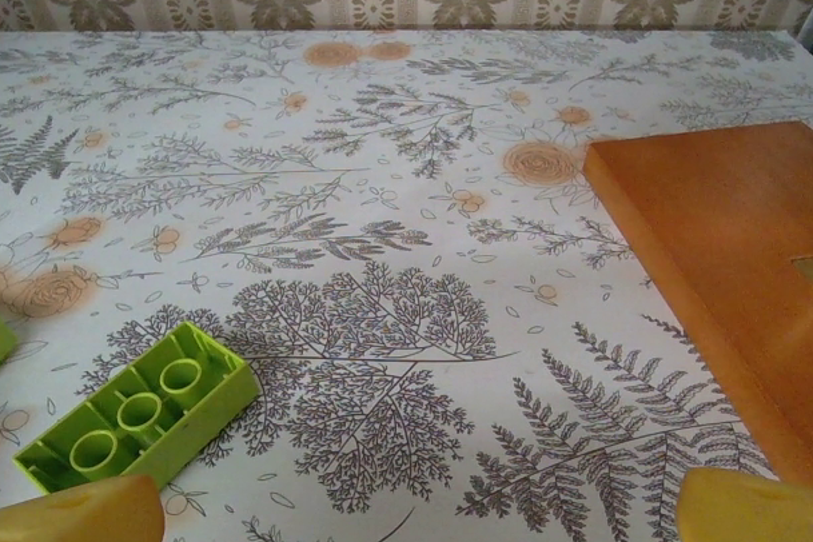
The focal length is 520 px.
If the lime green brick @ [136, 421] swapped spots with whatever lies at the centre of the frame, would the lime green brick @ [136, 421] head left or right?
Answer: right
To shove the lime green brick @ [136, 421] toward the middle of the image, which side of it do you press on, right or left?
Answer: left
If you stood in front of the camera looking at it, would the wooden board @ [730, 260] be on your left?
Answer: yes
